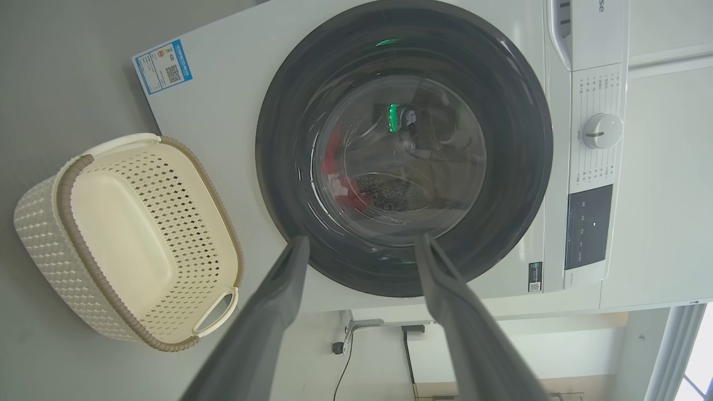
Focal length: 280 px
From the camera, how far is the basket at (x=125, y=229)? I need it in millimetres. 422 millimetres
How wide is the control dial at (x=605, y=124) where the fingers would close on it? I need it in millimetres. 53 millimetres
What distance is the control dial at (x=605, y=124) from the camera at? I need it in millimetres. 370 millimetres
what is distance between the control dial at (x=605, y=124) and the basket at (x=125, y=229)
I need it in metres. 0.726 metres
